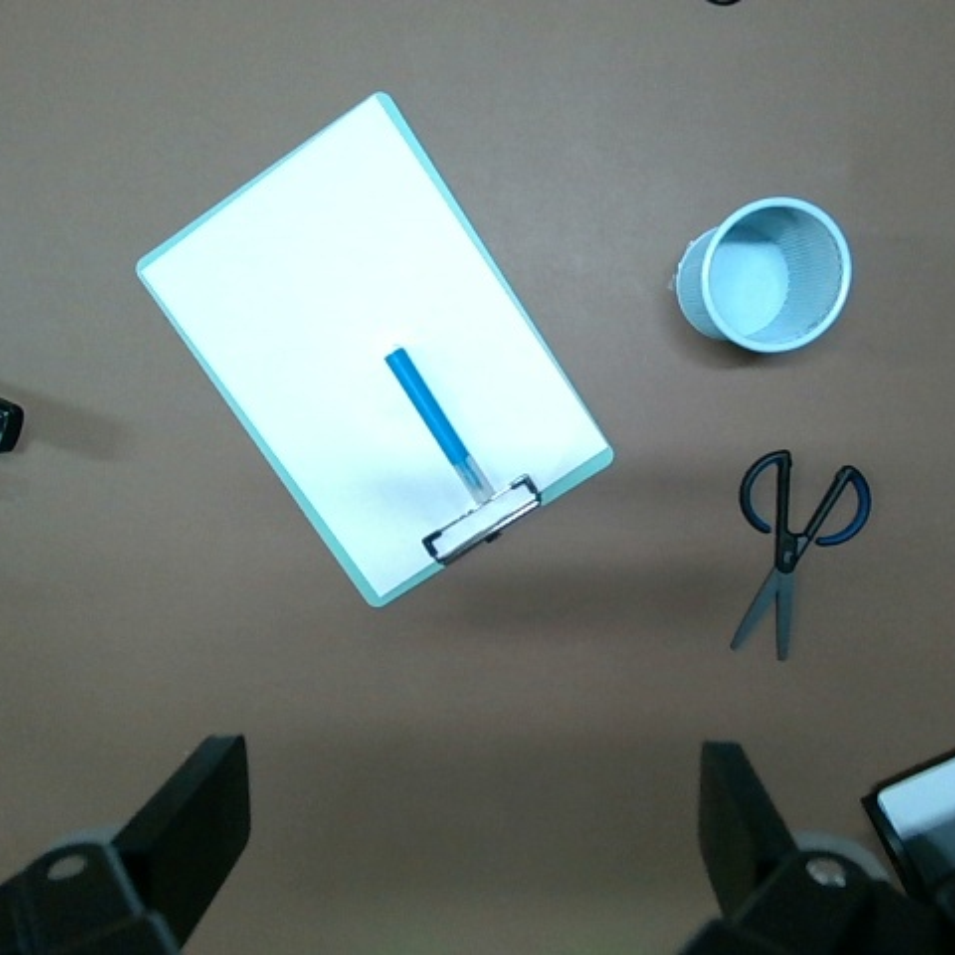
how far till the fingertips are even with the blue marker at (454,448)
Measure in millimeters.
404 millimeters
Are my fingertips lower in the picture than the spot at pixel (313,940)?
no
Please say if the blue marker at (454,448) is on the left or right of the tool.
left
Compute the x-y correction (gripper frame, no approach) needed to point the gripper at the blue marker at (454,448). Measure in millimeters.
left: 42 millimeters; up: 37 millimeters
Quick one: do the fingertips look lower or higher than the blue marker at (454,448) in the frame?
lower
